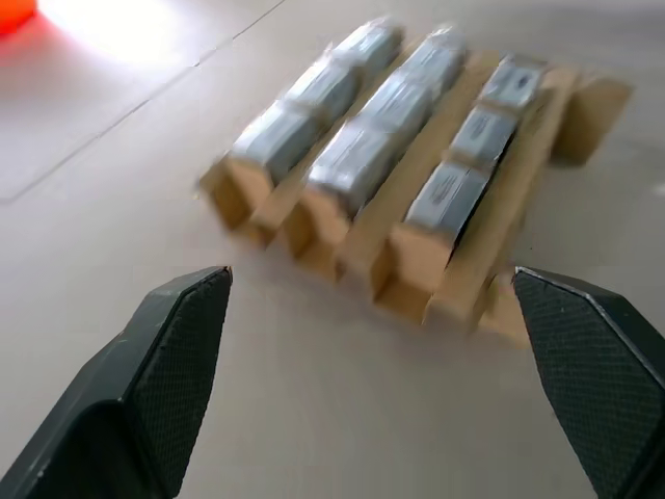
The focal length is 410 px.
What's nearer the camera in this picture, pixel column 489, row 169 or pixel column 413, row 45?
pixel column 489, row 169
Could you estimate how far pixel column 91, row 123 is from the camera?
28.4 cm
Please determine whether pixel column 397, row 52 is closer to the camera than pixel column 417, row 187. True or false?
false
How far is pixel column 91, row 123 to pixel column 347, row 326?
23.7 cm
